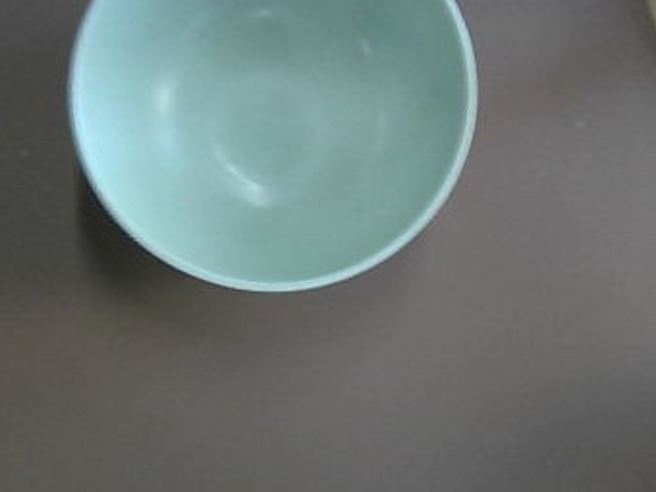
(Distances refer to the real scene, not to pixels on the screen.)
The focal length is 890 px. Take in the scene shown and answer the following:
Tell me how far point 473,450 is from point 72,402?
0.157m

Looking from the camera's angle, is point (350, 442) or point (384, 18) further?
point (350, 442)

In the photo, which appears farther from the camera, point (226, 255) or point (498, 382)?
point (498, 382)

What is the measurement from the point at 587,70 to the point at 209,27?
15.3cm

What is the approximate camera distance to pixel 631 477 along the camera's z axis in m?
0.358

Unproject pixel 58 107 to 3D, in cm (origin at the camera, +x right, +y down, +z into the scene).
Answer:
(-10.4, -5.4, 34.7)

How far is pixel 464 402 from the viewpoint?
13.94 inches

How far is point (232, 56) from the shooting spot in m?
0.344

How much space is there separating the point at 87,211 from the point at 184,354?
0.218 feet

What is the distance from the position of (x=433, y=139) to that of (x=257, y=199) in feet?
0.246

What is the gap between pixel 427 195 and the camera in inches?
11.86

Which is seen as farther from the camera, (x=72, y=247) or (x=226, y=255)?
(x=72, y=247)

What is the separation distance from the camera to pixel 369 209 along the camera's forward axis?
12.65 inches

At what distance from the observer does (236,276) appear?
0.296 meters

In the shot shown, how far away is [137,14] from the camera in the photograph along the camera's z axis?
31.2cm

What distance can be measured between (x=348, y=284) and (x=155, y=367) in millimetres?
81

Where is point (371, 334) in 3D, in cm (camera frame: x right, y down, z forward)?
(1.7, 3.5, 35.2)

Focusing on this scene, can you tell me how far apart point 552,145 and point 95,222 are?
18.4 cm

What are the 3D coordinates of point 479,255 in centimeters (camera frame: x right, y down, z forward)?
(6.1, 0.4, 35.6)

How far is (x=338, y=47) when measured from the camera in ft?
1.122

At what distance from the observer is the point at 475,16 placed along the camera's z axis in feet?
1.175
